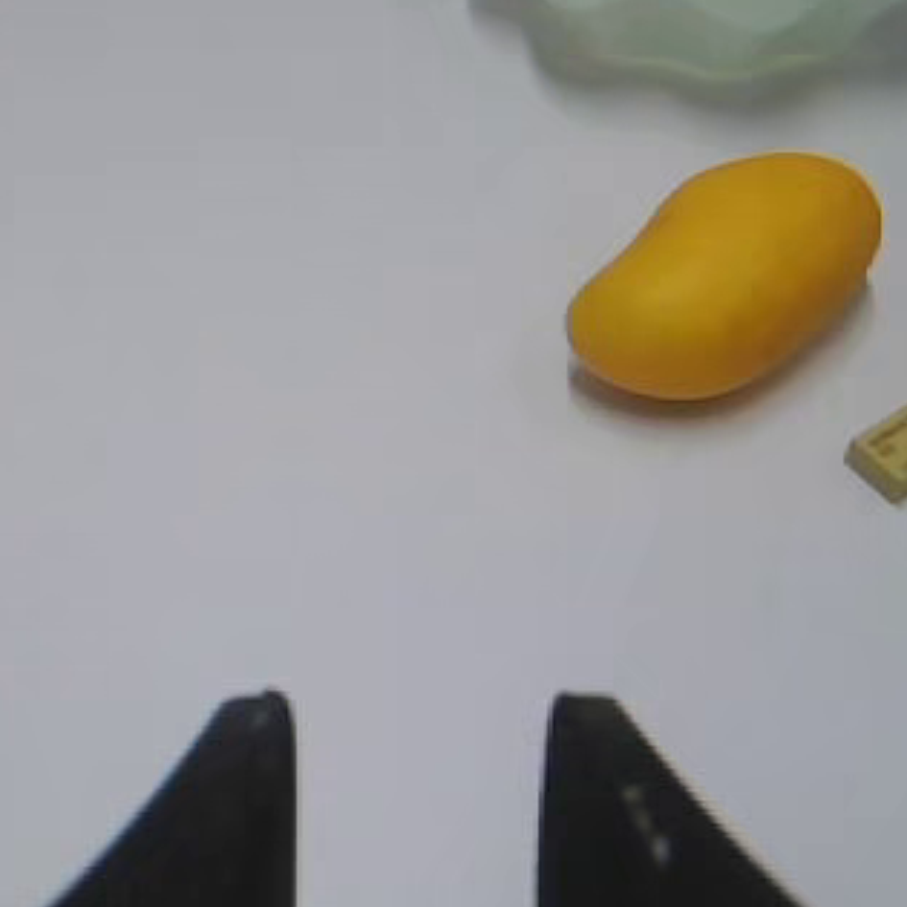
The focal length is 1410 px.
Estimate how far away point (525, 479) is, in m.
0.442
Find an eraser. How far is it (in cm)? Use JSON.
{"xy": [905, 453], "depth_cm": 43.2}
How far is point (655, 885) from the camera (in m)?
0.087
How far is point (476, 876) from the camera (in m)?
0.358
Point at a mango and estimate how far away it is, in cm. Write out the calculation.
Position in the image: (758, 251)
Edge pixels: (622, 388), (846, 164)
Size in the image = sqrt((846 - 622)**2 + (388 - 164)**2) = 317 px
Actual size ~ 10.7 cm
Depth = focal length * actual size / size in the image = 1410 * 10.7 / 317 = 47.6 cm
